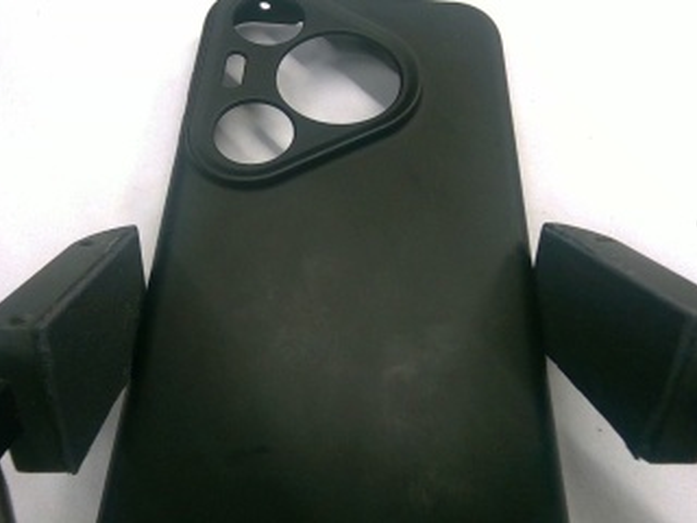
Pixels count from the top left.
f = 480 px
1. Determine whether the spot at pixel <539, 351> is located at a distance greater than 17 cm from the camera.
No.
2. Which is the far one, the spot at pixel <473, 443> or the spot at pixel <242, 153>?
The spot at pixel <242, 153>.
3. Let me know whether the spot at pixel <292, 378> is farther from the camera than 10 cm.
No.
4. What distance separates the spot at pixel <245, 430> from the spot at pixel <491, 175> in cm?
6.8 cm.
